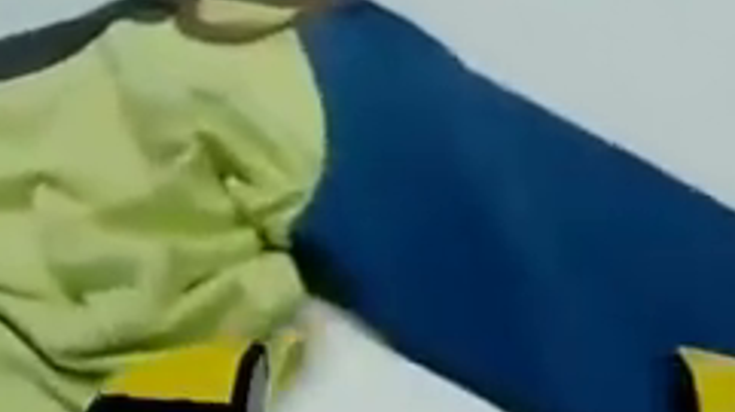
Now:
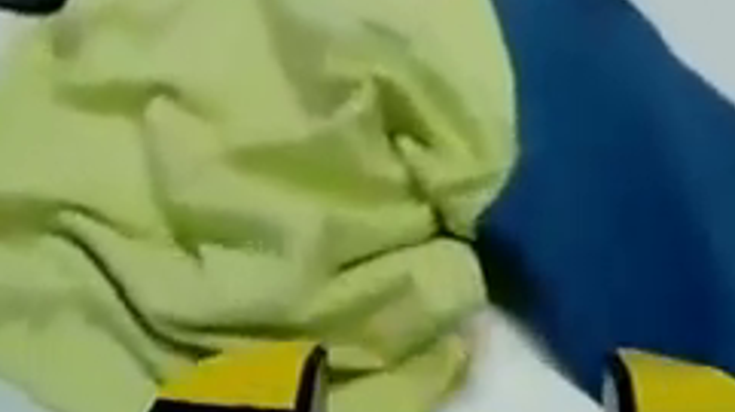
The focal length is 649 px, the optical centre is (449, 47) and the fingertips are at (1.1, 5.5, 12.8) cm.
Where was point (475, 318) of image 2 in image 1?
[305, 312]
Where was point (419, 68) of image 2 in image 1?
[235, 118]
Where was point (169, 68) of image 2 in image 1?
[45, 160]
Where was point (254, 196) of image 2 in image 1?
[118, 246]
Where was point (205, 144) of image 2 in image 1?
[79, 214]
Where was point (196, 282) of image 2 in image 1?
[84, 320]
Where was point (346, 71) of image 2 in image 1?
[179, 133]
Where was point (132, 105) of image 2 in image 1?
[21, 196]
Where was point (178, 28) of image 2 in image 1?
[50, 126]
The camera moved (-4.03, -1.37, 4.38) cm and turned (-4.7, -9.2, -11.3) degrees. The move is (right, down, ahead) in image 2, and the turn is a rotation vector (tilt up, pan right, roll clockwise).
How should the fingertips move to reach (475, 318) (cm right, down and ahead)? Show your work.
Match in image 1: (305, 312)
Lens distortion: too large to triangulate
Depth by eye ~ 18.1 cm
Right of the camera ~ 0.8 cm
Down from the camera ~ 8.1 cm
Offset = (right, down, depth) - fingertips = (0.8, 8.1, 18.1) - (1.1, 5.5, 12.8) = (-0.3, 2.6, 5.3) cm
Between the fingers? no
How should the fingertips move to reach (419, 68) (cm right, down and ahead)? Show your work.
Match in image 1: (235, 118)
Lens distortion: too large to triangulate
Depth by eye ~ 25.3 cm
Right of the camera = (x - centre x) * depth / focal length = (419 - 449) * 25.3 / 649 = -1.2 cm
Down from the camera = (y - centre y) * depth / focal length = (68 - 47) * 25.3 / 649 = 0.8 cm
Offset = (right, down, depth) - fingertips = (-1.2, 0.8, 25.3) - (1.1, 5.5, 12.8) = (-2.3, -4.7, 12.5) cm
Between the fingers? no
